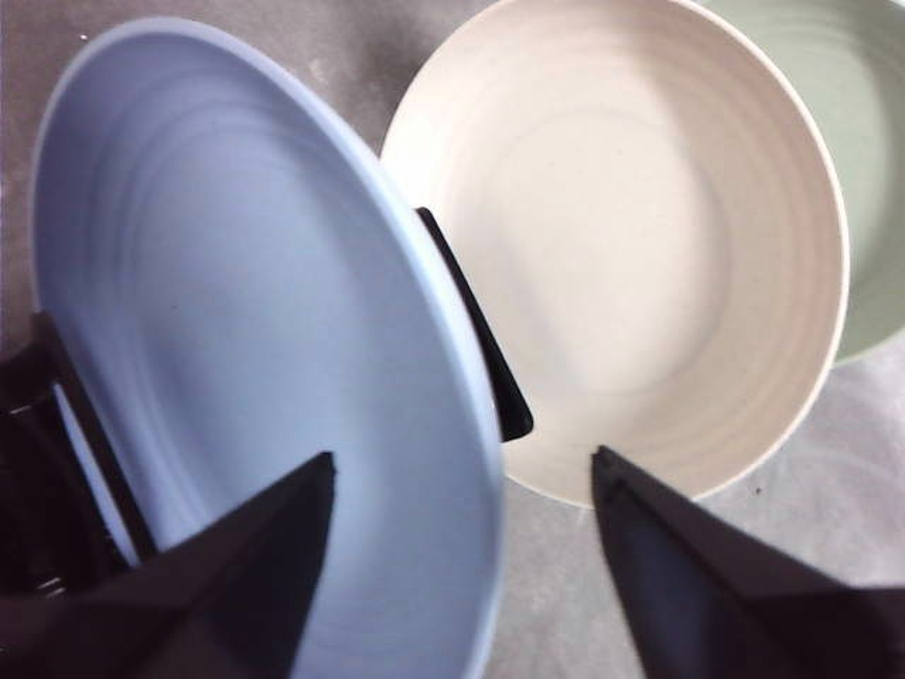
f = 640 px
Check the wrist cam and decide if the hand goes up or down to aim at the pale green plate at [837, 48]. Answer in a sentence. Going by the hand-eye camera, the hand must shift toward the pale green plate at [837, 48] up.
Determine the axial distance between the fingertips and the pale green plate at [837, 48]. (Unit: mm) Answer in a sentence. Looking down the gripper's axis, the fingertips are behind the pale green plate at [837, 48] by 221 mm.
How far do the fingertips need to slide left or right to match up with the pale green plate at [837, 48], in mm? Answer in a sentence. The left-right offset of the pale green plate at [837, 48] with respect to the end effector is 172 mm to the right.
